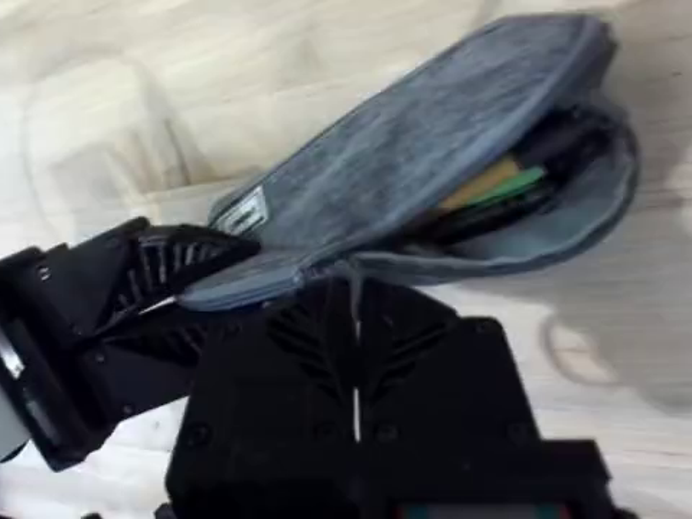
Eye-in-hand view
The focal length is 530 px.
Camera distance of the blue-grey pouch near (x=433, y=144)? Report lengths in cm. 20.3
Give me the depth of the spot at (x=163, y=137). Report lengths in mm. 351
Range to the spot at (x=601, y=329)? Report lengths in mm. 277
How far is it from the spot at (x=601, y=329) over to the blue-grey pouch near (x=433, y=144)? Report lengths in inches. 5.9
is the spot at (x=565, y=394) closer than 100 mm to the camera nope
